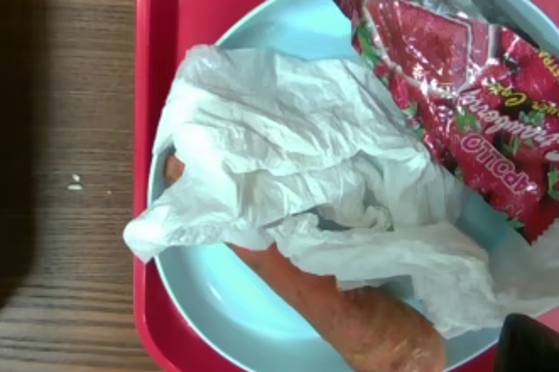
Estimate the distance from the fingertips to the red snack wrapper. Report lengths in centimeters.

~16.7cm

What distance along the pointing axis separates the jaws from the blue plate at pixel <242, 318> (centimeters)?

~11.4cm

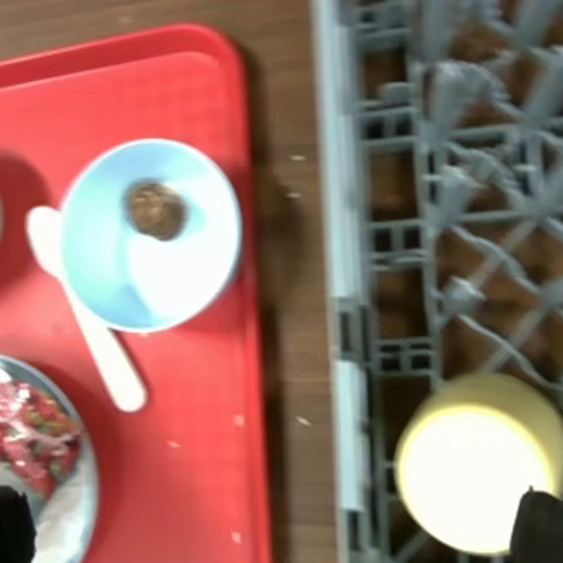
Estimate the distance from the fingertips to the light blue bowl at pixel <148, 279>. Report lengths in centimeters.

~30.5cm

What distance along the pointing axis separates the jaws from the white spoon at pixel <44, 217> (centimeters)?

~31.7cm

